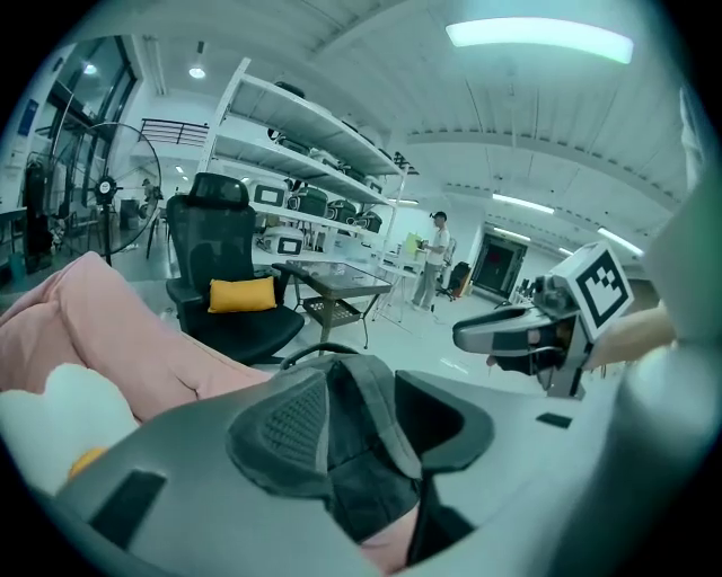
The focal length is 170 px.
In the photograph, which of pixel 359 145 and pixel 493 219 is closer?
pixel 359 145

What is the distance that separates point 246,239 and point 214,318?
49.9cm

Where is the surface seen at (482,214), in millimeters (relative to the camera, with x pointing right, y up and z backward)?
(3503, 2074, -4052)

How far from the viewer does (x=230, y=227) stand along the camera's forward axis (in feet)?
2.645

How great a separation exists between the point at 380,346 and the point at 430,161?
3.731m

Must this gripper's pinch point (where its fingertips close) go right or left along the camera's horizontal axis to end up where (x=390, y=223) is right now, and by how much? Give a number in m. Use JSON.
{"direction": "right", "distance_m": 0.384}

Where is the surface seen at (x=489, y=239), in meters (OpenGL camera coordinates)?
(4.514, 1.661, -5.014)

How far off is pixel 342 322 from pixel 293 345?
487 millimetres

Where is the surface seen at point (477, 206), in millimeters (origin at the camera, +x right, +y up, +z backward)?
(3398, 2317, -4075)

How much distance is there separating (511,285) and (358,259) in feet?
19.203

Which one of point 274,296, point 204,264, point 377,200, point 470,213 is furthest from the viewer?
point 470,213

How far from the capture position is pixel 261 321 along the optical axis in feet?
2.625

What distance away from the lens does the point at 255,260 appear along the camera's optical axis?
1.139 meters

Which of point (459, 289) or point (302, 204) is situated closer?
point (302, 204)

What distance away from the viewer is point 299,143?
3.761 feet

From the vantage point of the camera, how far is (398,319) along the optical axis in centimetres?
239.8

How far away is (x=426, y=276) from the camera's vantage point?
2.903m

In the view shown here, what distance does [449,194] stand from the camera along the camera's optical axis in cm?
382.4

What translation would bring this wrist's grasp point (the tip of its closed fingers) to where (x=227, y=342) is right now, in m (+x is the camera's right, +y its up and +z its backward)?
(-0.581, -0.186, -0.498)

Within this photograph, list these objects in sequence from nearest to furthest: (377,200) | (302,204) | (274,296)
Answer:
(274,296) < (302,204) < (377,200)

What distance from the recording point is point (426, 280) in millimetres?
2918

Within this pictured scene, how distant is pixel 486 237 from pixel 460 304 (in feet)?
10.032

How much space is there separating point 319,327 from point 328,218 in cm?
114.3

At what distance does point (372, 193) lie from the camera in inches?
66.12

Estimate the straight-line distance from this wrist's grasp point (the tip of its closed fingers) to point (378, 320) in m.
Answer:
2.157

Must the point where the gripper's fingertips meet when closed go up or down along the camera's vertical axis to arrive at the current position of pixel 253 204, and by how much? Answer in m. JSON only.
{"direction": "up", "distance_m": 0.609}

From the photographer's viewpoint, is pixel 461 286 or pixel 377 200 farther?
pixel 461 286
